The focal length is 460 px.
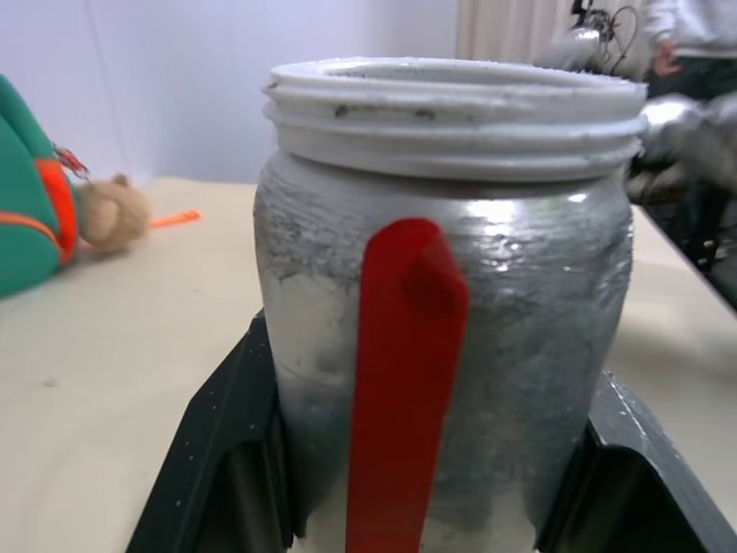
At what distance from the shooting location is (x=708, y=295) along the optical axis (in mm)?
425

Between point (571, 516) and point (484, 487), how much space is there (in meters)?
0.017

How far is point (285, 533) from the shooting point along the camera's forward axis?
0.066 m

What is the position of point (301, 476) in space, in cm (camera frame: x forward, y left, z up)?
(6.4, 1.0, -2.8)

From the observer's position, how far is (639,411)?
0.209 feet

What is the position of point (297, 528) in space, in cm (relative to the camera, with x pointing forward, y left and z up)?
(6.9, 1.1, -3.8)

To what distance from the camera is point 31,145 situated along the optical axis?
0.455 meters

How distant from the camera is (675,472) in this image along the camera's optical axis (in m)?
0.057

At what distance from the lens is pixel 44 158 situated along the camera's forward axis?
1.523 feet

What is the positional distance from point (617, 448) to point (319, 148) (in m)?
0.054

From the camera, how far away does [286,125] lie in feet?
0.191

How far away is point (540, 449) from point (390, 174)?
4.0 cm

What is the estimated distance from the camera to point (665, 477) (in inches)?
2.20

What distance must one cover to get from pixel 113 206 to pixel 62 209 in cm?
5.0

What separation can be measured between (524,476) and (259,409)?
3.6 cm

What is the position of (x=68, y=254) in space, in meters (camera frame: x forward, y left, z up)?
(0.493, 0.328, 0.025)

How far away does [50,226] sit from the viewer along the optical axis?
1.548 feet
